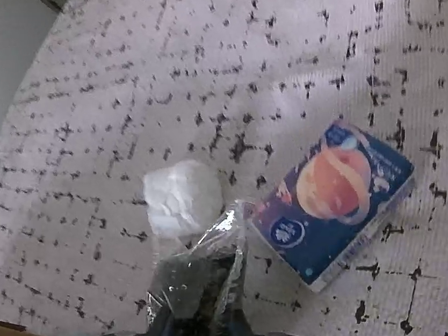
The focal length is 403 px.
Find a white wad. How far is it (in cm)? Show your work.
Position in the image: (183, 197)
Endpoints: (147, 209), (221, 189)
Apparent size = √((221 − 147)² + (209 − 189)²) = 77 px
Real size ≈ 4.5 cm
Distance = focal length × real size ÷ apparent size = 403 × 4.5 ÷ 77 = 23.6 cm
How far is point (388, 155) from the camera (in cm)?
16.1
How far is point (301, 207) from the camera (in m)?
0.180
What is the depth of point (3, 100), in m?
1.286
